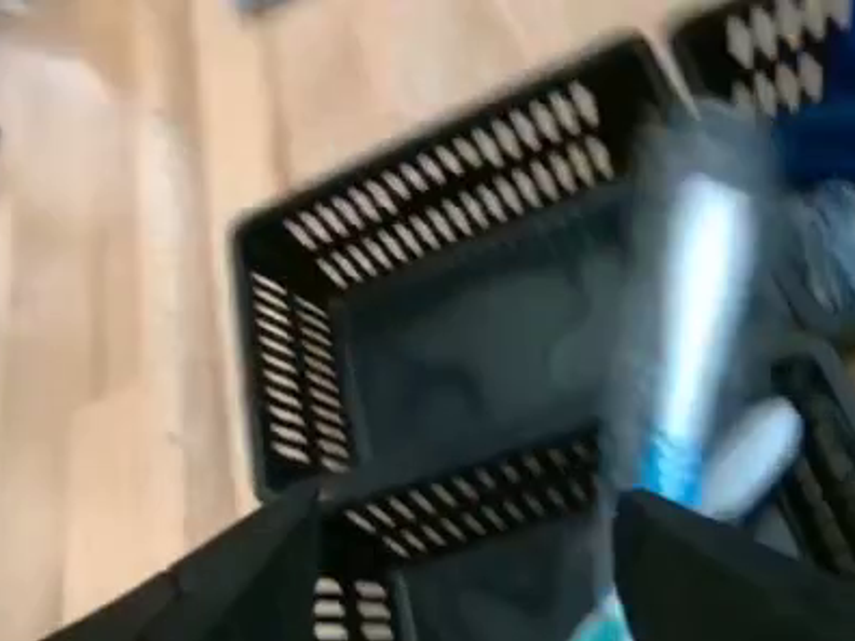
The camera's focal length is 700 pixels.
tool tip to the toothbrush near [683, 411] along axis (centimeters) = 5.6
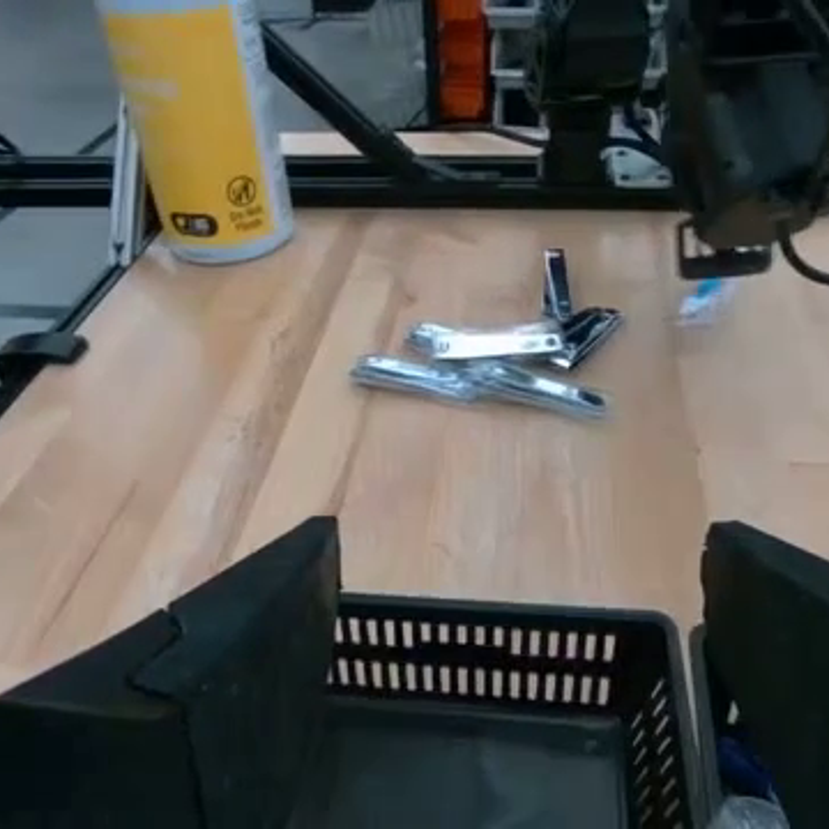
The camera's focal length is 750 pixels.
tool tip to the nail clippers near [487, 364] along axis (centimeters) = 33.7
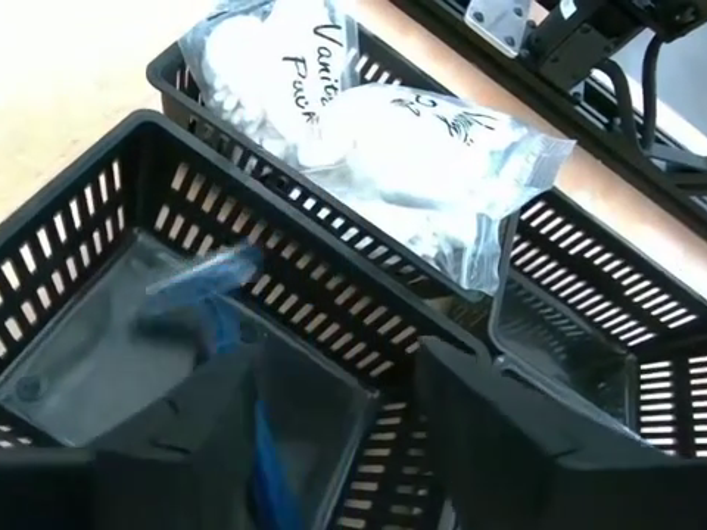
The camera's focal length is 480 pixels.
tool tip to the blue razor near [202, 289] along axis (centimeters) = 7.2
